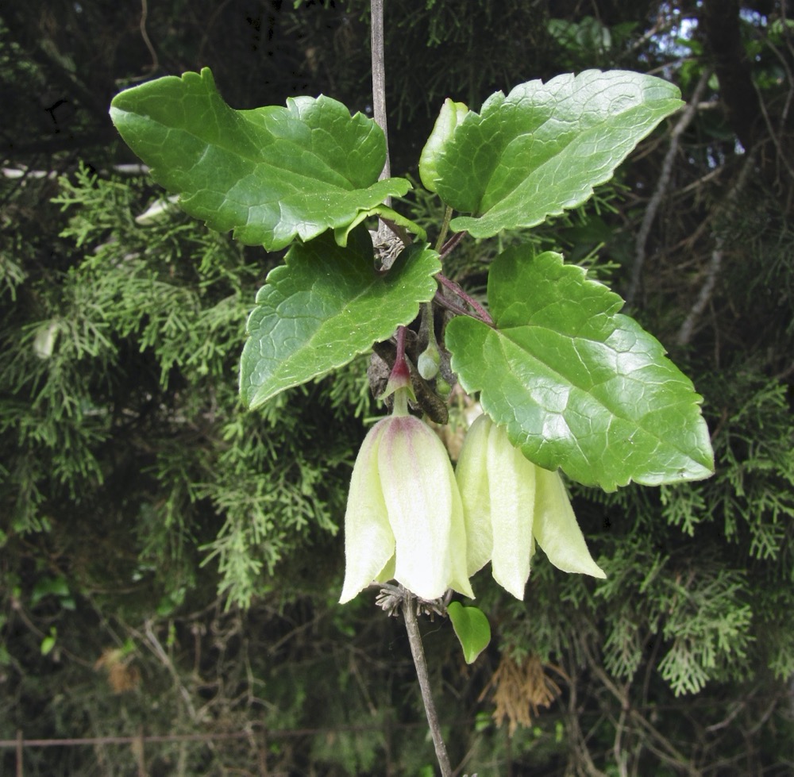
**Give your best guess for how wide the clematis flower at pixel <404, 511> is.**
2.4 cm or so.

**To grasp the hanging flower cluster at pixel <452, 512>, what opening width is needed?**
Just about 4.9 cm.

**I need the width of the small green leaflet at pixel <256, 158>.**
The small green leaflet at pixel <256, 158>: about 2.7 cm.

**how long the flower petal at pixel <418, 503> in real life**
About 3.8 cm.

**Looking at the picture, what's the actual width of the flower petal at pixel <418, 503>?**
roughly 1.3 cm

